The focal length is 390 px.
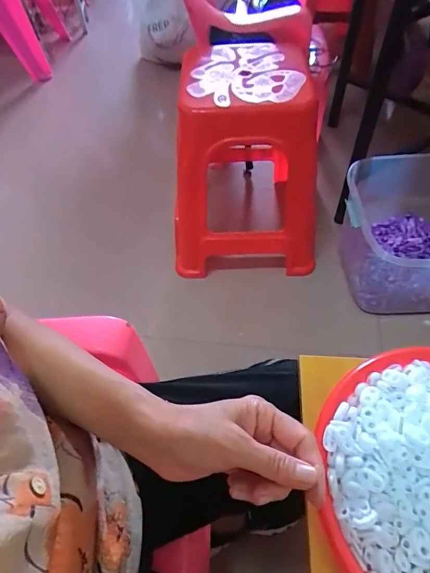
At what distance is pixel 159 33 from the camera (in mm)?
1433

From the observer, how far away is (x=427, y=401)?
13.54 inches

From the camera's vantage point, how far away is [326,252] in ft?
4.194

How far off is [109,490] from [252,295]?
771 millimetres

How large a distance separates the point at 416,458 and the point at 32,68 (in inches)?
71.15

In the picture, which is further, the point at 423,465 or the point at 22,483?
the point at 423,465

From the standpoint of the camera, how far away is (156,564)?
1.491 feet

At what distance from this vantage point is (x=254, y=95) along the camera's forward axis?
2.458ft

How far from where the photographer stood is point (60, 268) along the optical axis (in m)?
2.196

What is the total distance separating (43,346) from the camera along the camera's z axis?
1.146ft

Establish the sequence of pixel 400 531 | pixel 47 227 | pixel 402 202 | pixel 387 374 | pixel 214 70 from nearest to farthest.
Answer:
pixel 400 531 < pixel 387 374 < pixel 214 70 < pixel 402 202 < pixel 47 227

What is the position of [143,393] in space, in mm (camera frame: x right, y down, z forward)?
(-57, 85, 306)

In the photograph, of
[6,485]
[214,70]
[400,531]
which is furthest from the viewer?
[214,70]

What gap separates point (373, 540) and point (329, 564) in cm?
4.6

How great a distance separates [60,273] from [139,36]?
4.134 ft

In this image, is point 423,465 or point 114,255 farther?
point 114,255

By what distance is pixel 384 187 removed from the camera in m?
1.031

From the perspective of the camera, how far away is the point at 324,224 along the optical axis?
4.073 feet

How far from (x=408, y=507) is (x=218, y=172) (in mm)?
1213

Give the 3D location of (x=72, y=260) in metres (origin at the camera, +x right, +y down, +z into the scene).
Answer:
(-0.810, -0.146, 2.197)

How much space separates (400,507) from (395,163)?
2.748 ft

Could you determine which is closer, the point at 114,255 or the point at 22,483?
the point at 22,483

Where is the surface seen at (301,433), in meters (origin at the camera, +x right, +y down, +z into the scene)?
(0.062, 0.106, 0.279)
